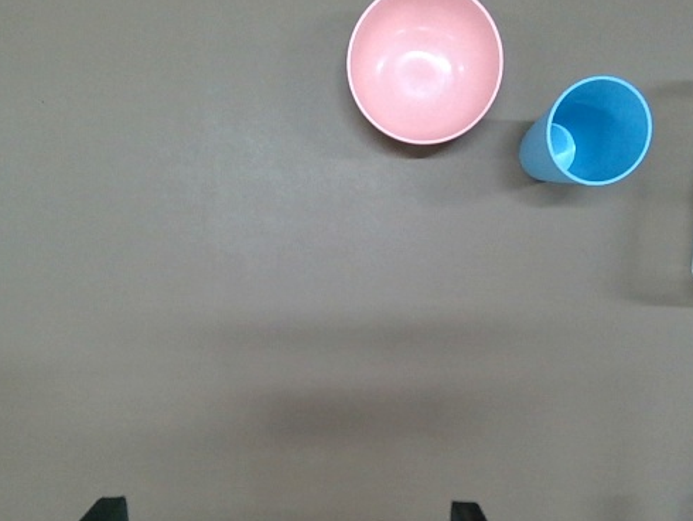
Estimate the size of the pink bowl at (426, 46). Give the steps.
Actual size ≈ 13.3 cm
Edge pixels: (369, 118), (482, 5)
Size in pixels = sqrt((482 - 369)^2 + (118 - 5)^2) = 160 px
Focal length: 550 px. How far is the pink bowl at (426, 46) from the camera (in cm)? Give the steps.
Distance = focal length * actual size / size in pixels = 550 * 13.3 / 160 = 45.7 cm
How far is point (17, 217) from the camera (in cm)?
54.2
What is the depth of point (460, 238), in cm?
54.5
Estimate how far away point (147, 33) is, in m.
0.519
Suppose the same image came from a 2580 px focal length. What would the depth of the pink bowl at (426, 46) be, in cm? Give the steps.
Distance = focal length * actual size / size in pixels = 2580 * 13.3 / 160 = 214.5 cm
